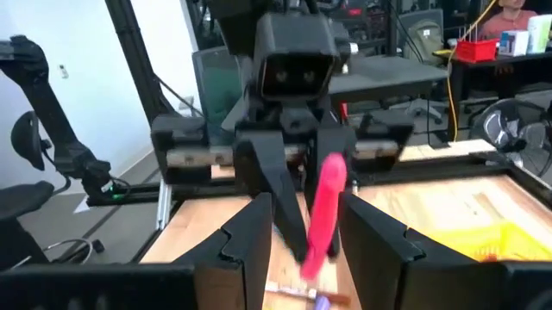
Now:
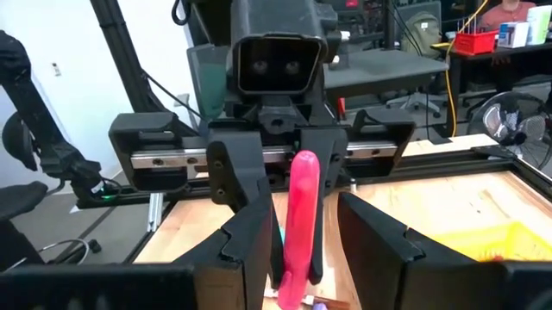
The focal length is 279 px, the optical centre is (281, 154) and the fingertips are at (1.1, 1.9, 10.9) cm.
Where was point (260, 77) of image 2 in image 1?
[281, 85]
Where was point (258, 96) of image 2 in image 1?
[278, 102]
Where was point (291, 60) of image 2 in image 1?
[308, 70]
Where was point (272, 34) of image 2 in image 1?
[295, 50]
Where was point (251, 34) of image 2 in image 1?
[276, 50]
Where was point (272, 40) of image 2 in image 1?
[293, 55]
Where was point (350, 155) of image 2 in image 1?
[357, 154]
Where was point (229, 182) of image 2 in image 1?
[255, 176]
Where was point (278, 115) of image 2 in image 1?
[296, 118]
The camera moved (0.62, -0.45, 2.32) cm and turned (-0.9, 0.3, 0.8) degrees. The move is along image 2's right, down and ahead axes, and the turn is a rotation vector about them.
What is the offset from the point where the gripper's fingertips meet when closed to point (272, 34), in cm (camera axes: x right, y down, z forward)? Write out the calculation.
Same point in image 1: (295, 50)
Lens distortion: small, but the parallax is too slight for a reliable depth
Depth ≈ 13.7 cm
Right of the camera = (x − centre x) × depth ÷ focal length = (272 − 281) × 13.7 ÷ 279 = -0.4 cm
Down from the camera = (y − centre y) × depth ÷ focal length = (34 − 154) × 13.7 ÷ 279 = -5.9 cm
Offset = (right, down, depth) − fingertips = (-0.4, -5.9, 13.7) − (1.1, 1.9, 10.9) = (-1.5, -7.8, 2.8) cm
Between the fingers? no
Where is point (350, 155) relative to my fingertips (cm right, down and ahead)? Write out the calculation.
Same point in image 1: (357, 154)
Lens distortion: small
Without the rotation = (357, 154) rotated by (0.9, -0.3, -0.8) degrees = (355, 149)
Parallax in y = 149 − 155 = -6 px, too small to triangulate
Depth ≈ 19.0 cm
Right of the camera = (x − centre x) × depth ÷ focal length = (350 − 281) × 19.0 ÷ 279 = 4.7 cm
Down from the camera = (y − centre y) × depth ÷ focal length = (155 − 154) × 19.0 ÷ 279 = 0.1 cm
Offset = (right, down, depth) − fingertips = (4.7, 0.1, 19.0) − (1.1, 1.9, 10.9) = (3.6, -1.8, 8.1) cm
Between the fingers? no
